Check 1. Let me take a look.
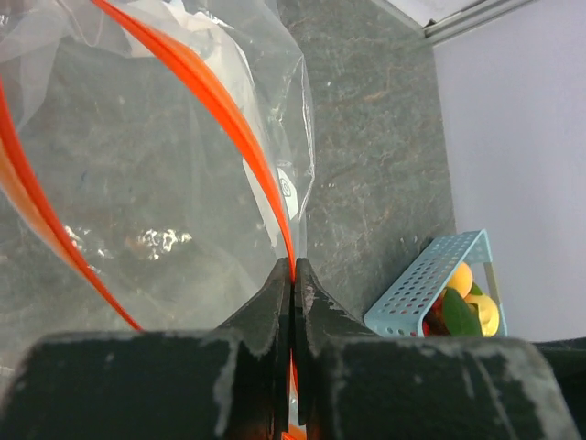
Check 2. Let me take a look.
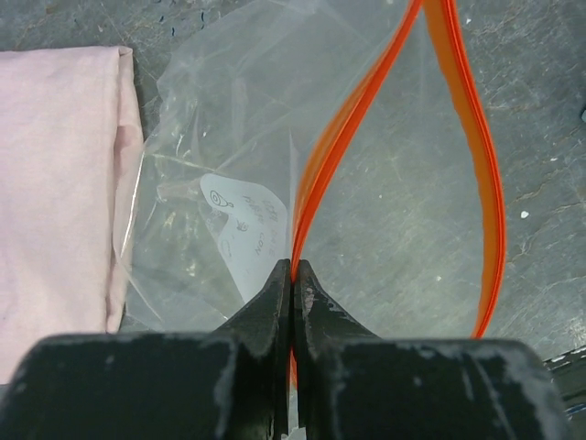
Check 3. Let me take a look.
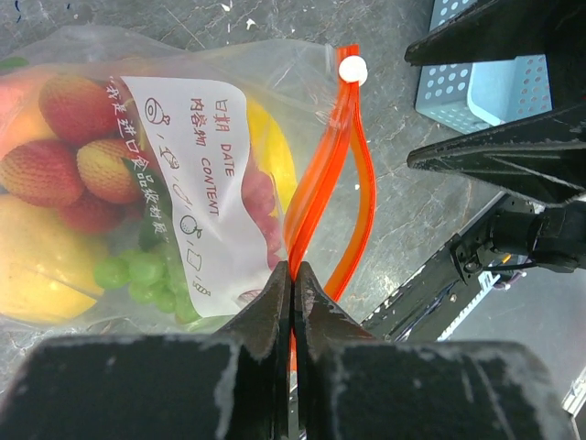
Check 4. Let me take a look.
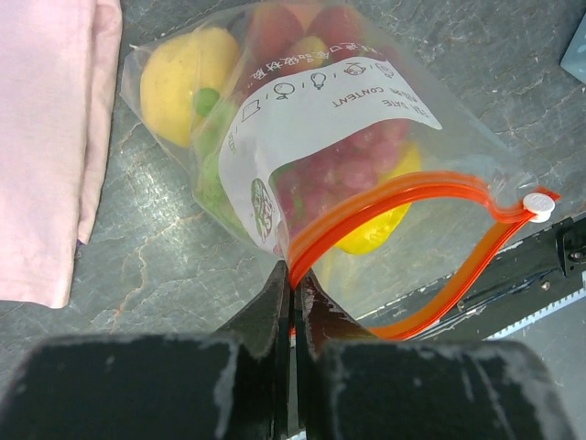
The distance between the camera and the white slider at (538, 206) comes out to 19.3 cm.
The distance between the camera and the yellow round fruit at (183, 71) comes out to 22.6 cm.
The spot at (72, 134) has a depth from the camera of 27.4 cm.
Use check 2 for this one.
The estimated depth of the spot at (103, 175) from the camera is 28.8 cm.
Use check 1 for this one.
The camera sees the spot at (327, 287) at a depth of 41.4 cm.
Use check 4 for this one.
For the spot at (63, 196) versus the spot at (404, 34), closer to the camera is the spot at (63, 196).
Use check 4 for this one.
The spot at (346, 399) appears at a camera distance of 3.0 cm.
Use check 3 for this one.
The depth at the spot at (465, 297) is 53.2 cm.
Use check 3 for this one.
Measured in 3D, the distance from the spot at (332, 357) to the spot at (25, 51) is 32.4 cm.
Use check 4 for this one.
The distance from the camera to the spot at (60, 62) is 25.7 cm.
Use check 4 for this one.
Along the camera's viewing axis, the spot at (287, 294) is 10.6 cm out.
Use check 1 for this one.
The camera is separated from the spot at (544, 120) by 64.2 cm.
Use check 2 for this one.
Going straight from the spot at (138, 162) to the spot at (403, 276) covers 25.9 cm.
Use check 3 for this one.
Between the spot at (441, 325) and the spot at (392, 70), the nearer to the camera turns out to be the spot at (392, 70).
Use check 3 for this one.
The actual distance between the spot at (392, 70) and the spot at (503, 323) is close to 45.4 cm.
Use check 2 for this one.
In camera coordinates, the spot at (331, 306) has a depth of 9.5 cm.
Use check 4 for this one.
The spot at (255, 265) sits 36.3 cm from the camera.
